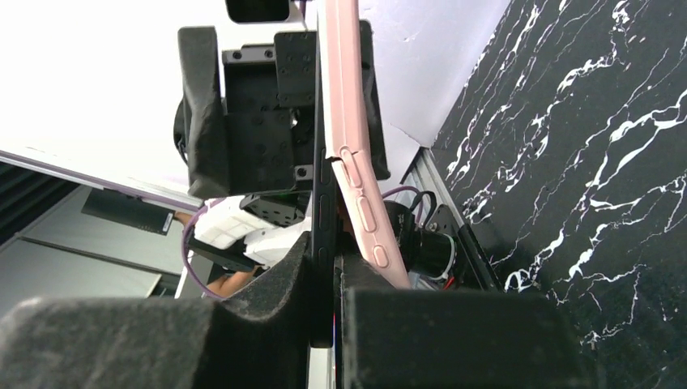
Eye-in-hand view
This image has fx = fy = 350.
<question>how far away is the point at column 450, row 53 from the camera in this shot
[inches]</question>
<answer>24.4</answer>
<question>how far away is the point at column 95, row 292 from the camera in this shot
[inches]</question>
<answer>105.7</answer>
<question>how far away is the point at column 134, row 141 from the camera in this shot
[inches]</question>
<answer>27.6</answer>
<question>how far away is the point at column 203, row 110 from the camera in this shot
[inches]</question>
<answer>6.2</answer>
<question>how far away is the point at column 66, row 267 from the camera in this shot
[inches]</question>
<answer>107.9</answer>
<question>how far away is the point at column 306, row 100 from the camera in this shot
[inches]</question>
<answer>8.4</answer>
